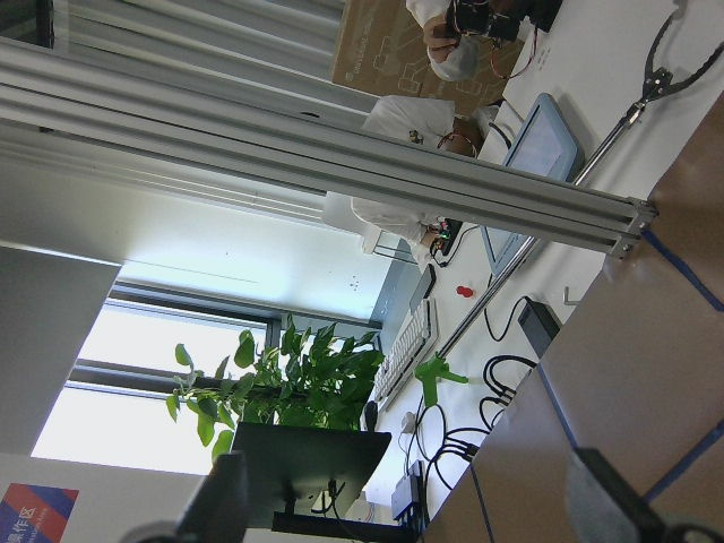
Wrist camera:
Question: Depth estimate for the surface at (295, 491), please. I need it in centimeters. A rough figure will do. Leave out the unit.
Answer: 117

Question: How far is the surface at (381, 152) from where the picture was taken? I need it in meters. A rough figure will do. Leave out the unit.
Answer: 0.50

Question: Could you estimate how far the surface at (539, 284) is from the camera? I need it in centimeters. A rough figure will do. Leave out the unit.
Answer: 90

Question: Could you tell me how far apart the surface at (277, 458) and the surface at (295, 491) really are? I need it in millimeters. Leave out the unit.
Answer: 143

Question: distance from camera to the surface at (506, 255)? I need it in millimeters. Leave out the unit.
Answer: 977

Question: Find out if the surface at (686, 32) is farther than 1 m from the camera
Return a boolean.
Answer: false

